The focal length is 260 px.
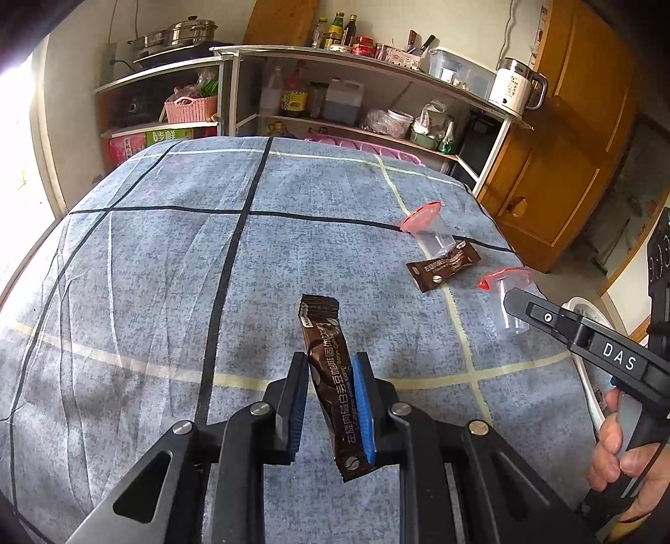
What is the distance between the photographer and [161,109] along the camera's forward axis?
70.4cm

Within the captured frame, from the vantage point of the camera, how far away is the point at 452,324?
7.04 inches

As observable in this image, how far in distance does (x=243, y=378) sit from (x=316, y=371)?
0.153ft

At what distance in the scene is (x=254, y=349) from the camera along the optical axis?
0.462 feet

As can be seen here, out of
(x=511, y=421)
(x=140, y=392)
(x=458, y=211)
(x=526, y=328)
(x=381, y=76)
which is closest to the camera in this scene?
(x=140, y=392)

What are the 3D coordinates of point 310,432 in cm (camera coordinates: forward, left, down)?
(11.7, 1.1, 7.1)

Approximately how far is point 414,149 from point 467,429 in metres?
1.280

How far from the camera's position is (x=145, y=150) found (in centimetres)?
30.2

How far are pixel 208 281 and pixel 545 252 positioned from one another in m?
1.741

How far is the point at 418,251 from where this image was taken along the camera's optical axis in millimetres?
229

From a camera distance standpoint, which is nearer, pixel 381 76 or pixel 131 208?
pixel 131 208

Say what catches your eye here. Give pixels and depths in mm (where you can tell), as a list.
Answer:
- wooden cabinet (565, 147)
- brown coffee sachet (323, 331): 125 mm
- blue checked cloth (147, 293): 145 mm

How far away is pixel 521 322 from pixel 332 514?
178mm

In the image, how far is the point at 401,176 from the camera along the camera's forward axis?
34.1 cm

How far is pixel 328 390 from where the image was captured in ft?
0.342

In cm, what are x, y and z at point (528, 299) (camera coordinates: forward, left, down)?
(13.3, -12.9, 0.4)

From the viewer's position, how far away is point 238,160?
0.291 metres

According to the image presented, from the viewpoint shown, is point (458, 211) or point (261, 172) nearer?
point (261, 172)
